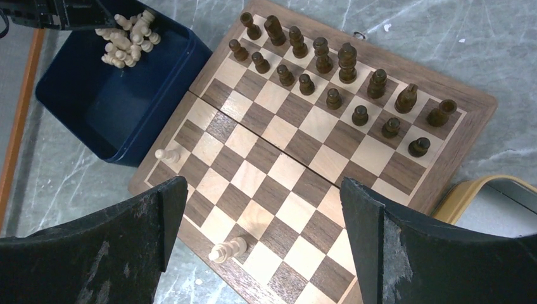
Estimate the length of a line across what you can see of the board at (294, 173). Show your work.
Actual size ≈ 28.5 cm
Opposite edges: (226, 281), (375, 47)
Apparent size = √((375 − 226)² + (281 − 47)²) = 277 px
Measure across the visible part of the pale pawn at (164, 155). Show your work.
Actual size ≈ 3.0 cm
Opposite edges: (154, 154), (180, 157)
Apparent size = √((180 − 154)² + (157 − 154)²) = 26 px
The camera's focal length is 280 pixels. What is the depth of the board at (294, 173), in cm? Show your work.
Distance from the camera = focal length × actual size ÷ apparent size = 280 × 28.5 ÷ 277 = 28.8 cm
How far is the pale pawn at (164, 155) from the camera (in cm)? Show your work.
Distance from the camera = focal length × actual size ÷ apparent size = 280 × 3.0 ÷ 26 = 32.3 cm
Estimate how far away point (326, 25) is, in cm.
32.9
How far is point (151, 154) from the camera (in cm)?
33.3
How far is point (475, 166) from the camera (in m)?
0.258
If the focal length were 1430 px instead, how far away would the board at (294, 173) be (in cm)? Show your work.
Distance from the camera = focal length × actual size ÷ apparent size = 1430 × 28.5 ÷ 277 = 147.1 cm
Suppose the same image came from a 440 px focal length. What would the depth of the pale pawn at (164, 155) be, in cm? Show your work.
Distance from the camera = focal length × actual size ÷ apparent size = 440 × 3.0 ÷ 26 = 50.8 cm
